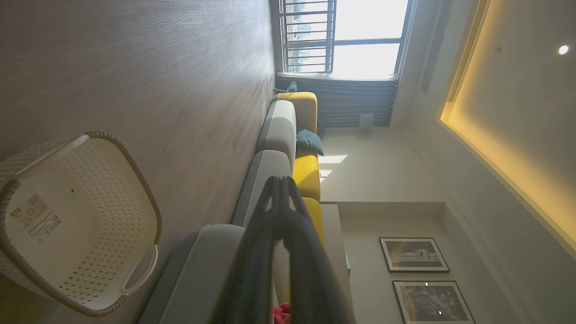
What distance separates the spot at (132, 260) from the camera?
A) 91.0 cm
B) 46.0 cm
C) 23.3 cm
B)
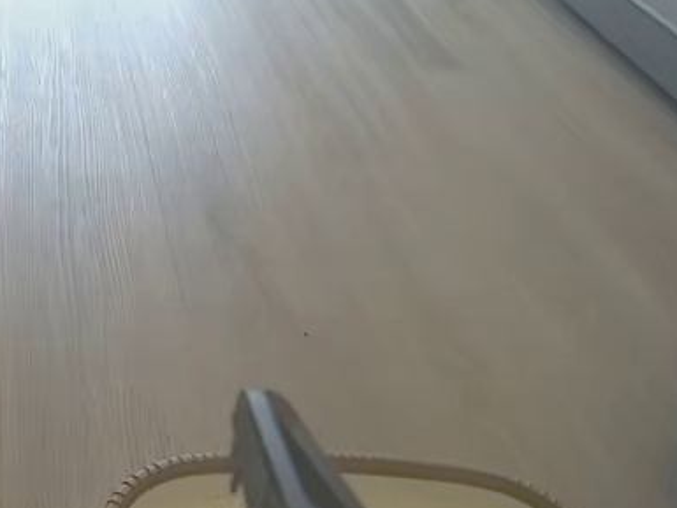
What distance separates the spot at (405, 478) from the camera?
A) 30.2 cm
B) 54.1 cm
B)
